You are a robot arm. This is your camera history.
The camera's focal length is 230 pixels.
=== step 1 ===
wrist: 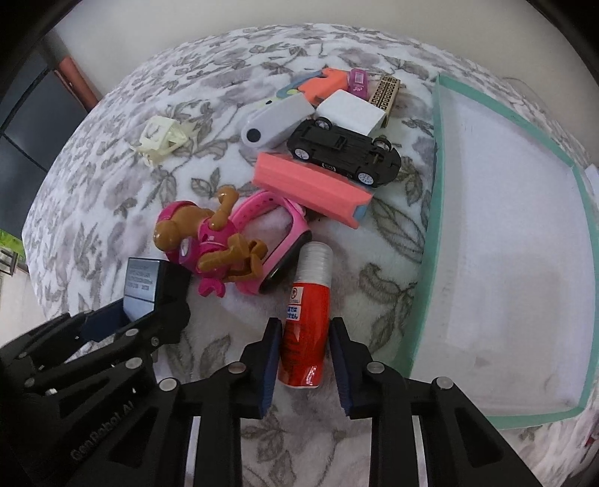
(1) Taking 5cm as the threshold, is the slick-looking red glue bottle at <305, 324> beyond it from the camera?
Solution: Yes
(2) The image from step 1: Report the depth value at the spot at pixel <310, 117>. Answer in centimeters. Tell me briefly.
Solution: The depth is 14.1cm.
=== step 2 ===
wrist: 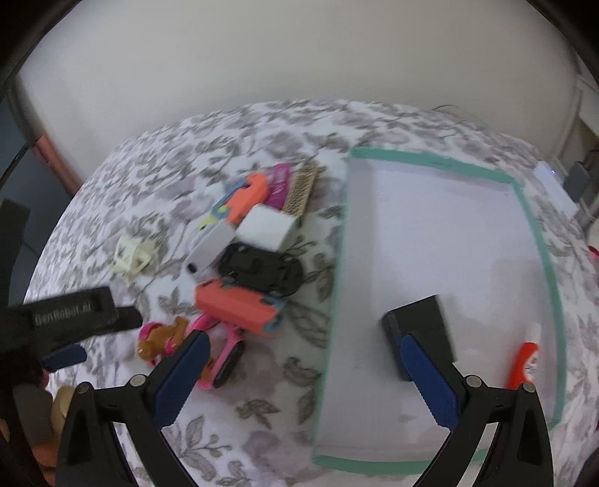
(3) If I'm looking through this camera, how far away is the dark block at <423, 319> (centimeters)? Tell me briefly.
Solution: Its depth is about 13.9cm.
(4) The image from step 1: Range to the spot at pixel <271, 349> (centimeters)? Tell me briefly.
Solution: Somewhere near 9.5cm.
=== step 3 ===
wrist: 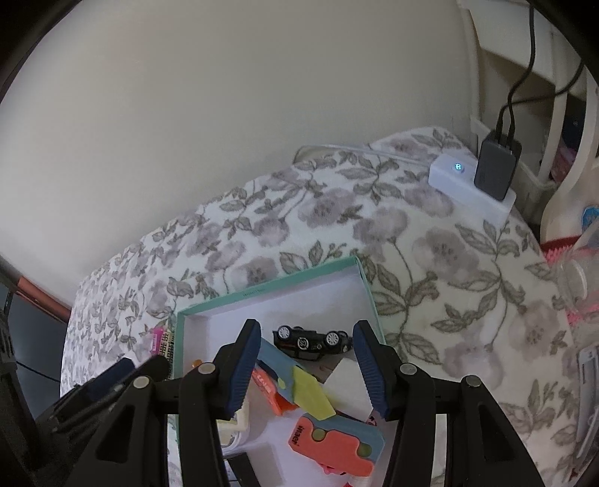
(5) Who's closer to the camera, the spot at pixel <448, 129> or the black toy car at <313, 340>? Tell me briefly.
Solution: The black toy car at <313, 340>, by the look of it.
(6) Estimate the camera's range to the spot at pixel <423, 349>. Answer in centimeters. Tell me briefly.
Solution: It's 17.9cm away.
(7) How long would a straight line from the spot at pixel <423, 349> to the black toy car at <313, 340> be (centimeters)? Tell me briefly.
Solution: I get 10.2cm.
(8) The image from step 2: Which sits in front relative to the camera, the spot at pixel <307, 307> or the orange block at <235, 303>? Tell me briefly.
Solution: The orange block at <235, 303> is closer.
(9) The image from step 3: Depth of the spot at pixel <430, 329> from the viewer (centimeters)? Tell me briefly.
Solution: About 18.6cm.
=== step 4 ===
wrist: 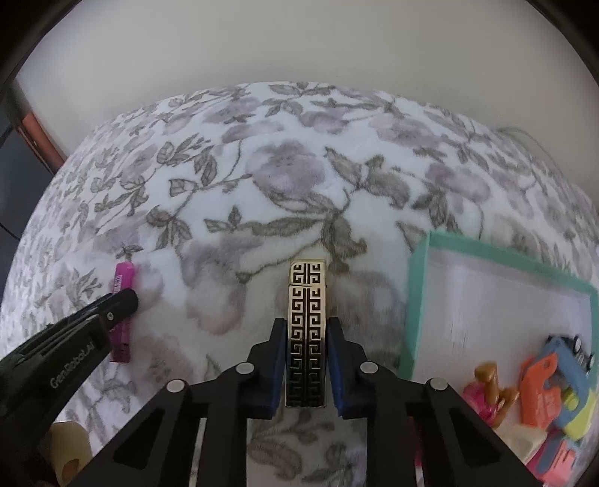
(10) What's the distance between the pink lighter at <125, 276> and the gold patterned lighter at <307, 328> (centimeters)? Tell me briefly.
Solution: It comes to 14.9cm.
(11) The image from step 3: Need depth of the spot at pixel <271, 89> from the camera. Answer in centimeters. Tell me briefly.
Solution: Looks like 29.7cm.
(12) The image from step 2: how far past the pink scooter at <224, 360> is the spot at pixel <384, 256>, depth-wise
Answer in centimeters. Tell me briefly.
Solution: The spot at pixel <384, 256> is 4.3cm farther back.
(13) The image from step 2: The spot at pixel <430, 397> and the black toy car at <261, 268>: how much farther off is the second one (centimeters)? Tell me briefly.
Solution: 11.6cm, approximately.
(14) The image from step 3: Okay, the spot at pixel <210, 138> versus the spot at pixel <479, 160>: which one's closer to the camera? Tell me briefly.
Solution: It looks like the spot at pixel <479, 160> is nearer.
